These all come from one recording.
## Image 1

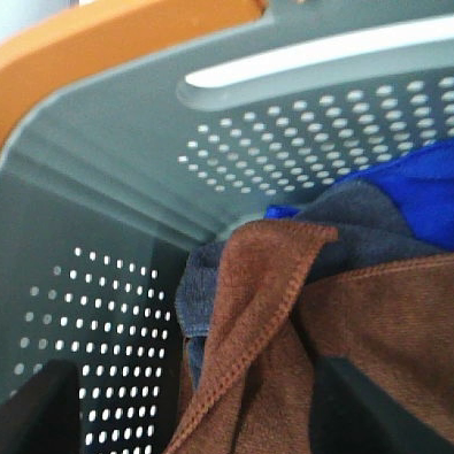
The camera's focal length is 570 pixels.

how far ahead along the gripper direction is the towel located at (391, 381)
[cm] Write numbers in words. Seven centimetres
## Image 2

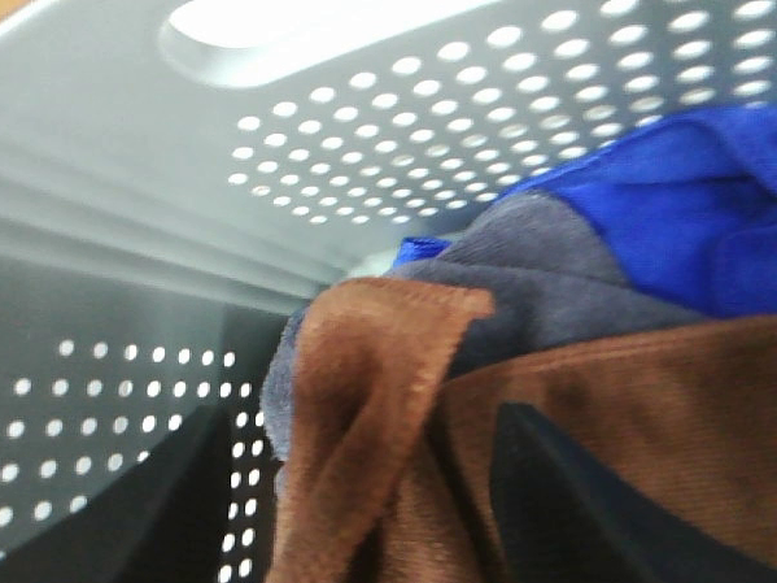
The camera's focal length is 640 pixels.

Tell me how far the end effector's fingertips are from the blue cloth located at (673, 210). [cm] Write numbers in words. Ten centimetres
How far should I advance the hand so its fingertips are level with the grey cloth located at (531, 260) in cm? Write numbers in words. Seven centimetres
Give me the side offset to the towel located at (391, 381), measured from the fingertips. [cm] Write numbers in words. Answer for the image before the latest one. Right seven centimetres
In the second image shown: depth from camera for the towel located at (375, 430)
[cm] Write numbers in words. Thirteen centimetres
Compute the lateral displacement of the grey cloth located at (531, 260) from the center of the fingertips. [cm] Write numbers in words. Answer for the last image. Right five centimetres
